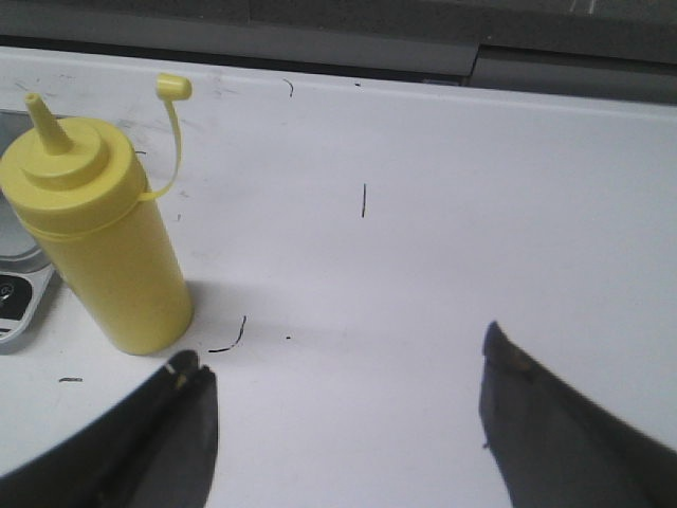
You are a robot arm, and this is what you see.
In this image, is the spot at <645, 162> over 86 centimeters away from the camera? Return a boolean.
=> False
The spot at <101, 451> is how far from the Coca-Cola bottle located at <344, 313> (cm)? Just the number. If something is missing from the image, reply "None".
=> None
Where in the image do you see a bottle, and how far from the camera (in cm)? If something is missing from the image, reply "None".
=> <106, 243>, 25.5 centimeters
